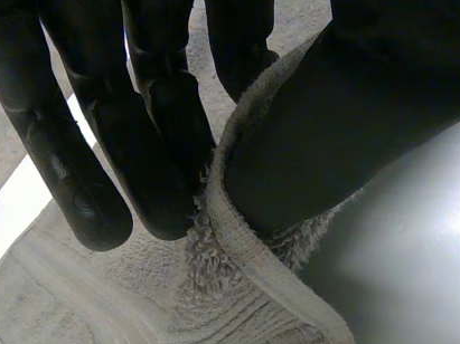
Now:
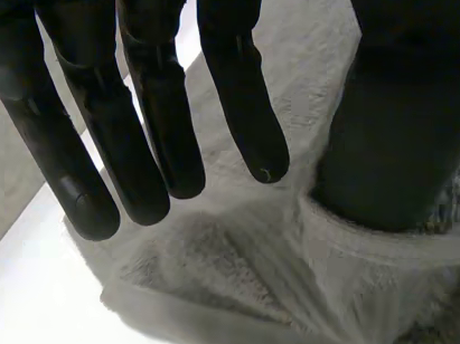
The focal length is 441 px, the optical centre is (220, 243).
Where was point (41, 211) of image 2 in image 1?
out of view
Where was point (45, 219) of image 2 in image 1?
out of view
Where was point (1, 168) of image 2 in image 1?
out of view
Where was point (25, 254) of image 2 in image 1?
out of view
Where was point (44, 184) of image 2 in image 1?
out of view
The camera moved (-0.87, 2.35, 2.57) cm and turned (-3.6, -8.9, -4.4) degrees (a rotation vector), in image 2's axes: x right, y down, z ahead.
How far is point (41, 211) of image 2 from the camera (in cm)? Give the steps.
Same point in image 1: out of view, so can't triangulate
Estimated depth ≈ 60.3 cm
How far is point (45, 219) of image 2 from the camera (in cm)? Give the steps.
Same point in image 1: out of view, so can't triangulate
Estimated depth ≈ 58.0 cm
